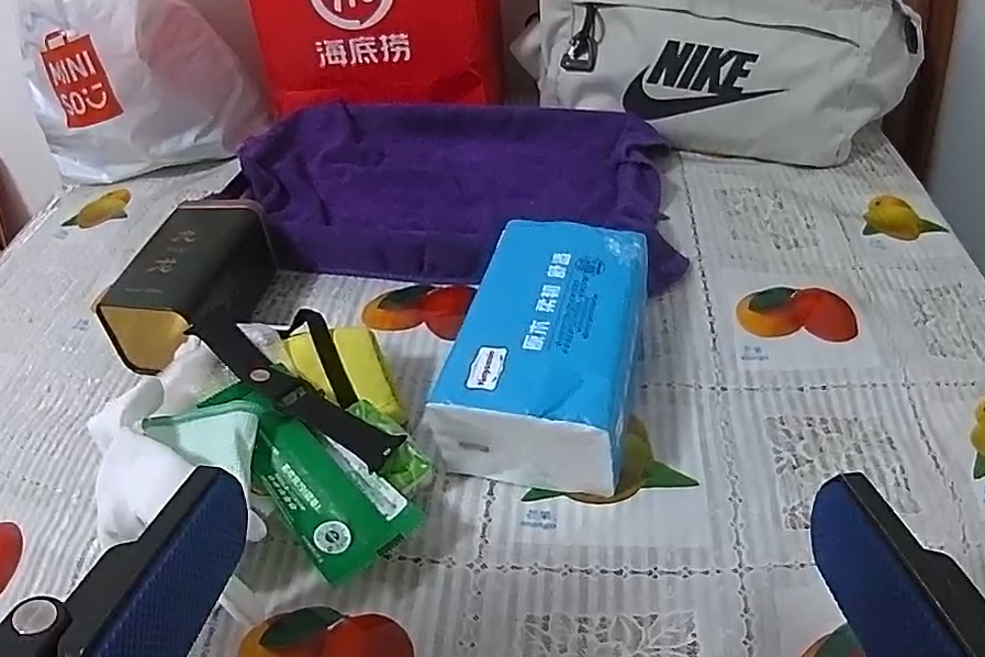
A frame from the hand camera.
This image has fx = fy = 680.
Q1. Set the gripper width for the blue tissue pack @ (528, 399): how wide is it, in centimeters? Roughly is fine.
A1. Around 9 cm across.

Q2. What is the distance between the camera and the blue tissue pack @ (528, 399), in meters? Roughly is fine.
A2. The blue tissue pack @ (528, 399) sits about 0.31 m away.

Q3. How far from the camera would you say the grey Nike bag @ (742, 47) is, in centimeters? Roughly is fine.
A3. About 54 cm.

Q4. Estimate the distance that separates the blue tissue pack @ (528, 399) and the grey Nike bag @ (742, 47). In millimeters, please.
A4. ~395 mm

